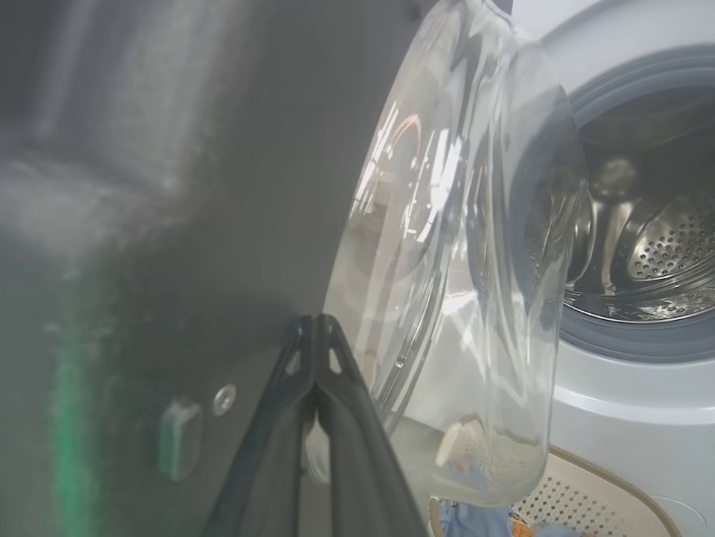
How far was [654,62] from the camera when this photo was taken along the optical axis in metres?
0.330

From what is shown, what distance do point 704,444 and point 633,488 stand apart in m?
0.102

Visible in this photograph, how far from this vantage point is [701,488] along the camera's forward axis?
464mm

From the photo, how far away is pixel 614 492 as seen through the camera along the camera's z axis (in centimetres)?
49.7

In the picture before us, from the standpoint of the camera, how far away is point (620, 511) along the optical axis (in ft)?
1.616

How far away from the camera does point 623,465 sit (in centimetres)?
49.5

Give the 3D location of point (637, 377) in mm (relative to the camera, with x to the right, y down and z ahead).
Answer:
(331, 128, 459)

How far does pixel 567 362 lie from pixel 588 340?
3.8cm

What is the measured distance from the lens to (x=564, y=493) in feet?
1.726

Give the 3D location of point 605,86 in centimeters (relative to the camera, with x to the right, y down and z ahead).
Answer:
(23.0, -16.9, 35.1)

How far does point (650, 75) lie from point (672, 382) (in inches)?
13.27

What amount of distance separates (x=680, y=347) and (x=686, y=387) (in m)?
0.051

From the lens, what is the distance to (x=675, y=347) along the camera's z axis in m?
0.433

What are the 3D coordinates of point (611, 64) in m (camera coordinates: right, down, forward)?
(0.230, -0.185, 0.342)

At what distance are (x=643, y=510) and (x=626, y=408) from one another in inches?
5.24

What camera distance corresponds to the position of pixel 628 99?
0.349m

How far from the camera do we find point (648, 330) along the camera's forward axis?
446 millimetres
